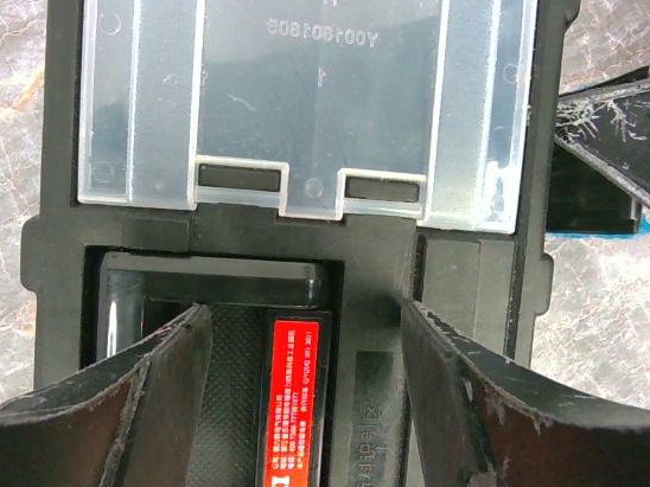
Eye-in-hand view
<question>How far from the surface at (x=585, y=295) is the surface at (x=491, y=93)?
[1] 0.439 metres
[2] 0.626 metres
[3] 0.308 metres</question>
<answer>3</answer>
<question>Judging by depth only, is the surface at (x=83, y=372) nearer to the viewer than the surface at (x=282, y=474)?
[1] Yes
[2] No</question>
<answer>1</answer>
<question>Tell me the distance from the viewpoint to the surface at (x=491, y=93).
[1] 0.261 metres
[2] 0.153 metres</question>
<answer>2</answer>
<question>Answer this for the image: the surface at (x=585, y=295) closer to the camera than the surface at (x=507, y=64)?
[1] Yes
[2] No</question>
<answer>2</answer>
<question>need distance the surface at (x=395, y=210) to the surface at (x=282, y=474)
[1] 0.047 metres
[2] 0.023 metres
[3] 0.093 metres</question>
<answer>3</answer>
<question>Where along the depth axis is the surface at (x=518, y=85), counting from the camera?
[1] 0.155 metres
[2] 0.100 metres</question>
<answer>1</answer>
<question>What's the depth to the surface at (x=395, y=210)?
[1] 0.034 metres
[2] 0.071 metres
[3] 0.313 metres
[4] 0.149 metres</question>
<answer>4</answer>
